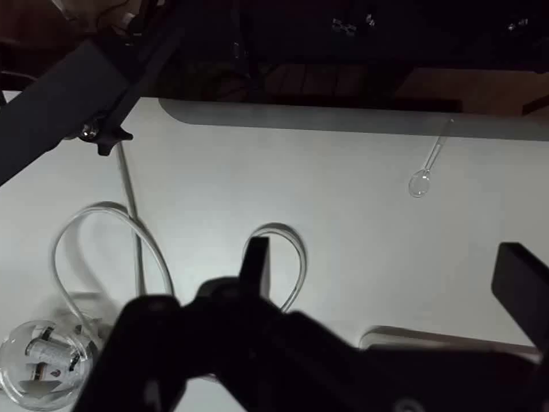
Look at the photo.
Q1. Which has the lower depth value, the surface at (x=108, y=113) or the surface at (x=155, y=281)?
A1. the surface at (x=108, y=113)

Q2. How far does the surface at (x=353, y=174) sit from the surface at (x=448, y=116) in inches? No need to be exact.
A2. about 6 inches

Q3. Depth to the surface at (x=353, y=174), please. Use inches. No need to be exact.
A3. about 23 inches

